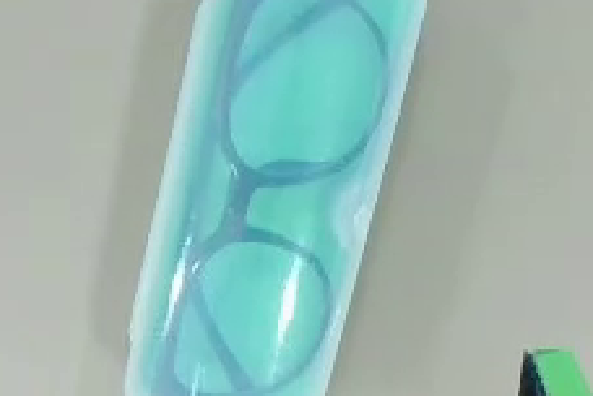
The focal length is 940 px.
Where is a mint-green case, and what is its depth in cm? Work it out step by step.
Location: (276, 191)
Edge pixels: (164, 162), (374, 215)
Apparent size = sqrt((374 - 164)^2 + (215 - 162)^2) = 217 px
Physical size ≈ 6.2 cm
Distance = focal length * physical size / apparent size = 940 * 6.2 / 217 = 26.9 cm
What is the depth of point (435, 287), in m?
0.297
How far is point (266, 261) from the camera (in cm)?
26.5
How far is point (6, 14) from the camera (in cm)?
27.1
